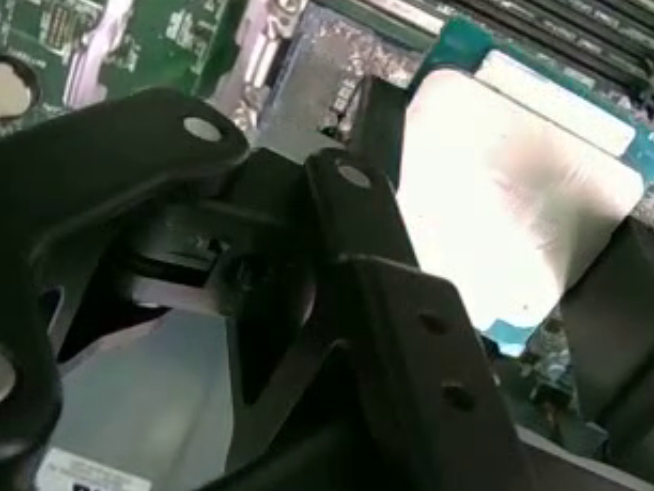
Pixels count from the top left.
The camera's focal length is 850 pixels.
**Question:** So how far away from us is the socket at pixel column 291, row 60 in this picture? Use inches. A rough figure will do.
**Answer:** 11 inches

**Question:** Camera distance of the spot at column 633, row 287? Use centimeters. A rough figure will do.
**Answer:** 13 centimeters

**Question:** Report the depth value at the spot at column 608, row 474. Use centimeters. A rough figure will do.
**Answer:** 9 centimeters

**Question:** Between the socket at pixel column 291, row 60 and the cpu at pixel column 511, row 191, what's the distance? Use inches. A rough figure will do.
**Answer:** 6 inches

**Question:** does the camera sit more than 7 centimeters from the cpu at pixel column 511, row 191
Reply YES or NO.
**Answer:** YES

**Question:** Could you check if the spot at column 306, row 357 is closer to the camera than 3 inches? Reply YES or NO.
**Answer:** NO

